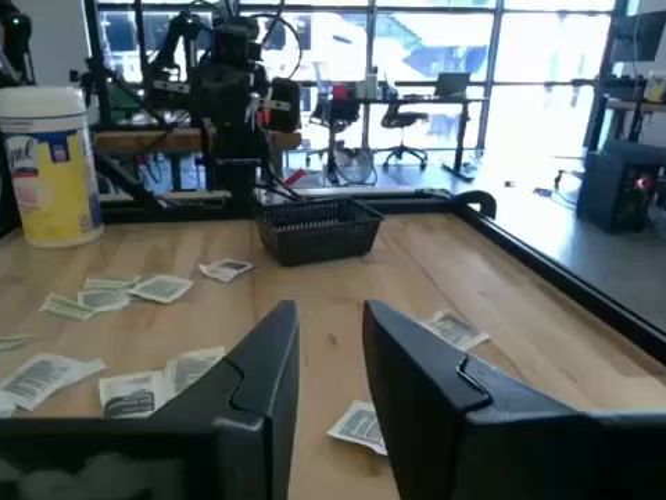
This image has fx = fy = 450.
Please report the distance between the lens and the spot at (222, 309).
About 0.47 m
quick check: the spot at (609, 142) or the spot at (559, 164) closer to cam?
The spot at (609, 142)
The spot at (494, 199) is it farther from camera than the spot at (569, 67)?
No
Tell me: the spot at (160, 100) or the spot at (403, 122), which is nearer the camera?
The spot at (160, 100)
Work out how far the spot at (403, 122) is from the spot at (160, 100).
About 3.87 m
How much distance lies between the spot at (569, 67) and the spot at (559, 164), point to point?
About 0.89 m
distance from the spot at (609, 142) to the spot at (494, 199)?
About 3.28 m
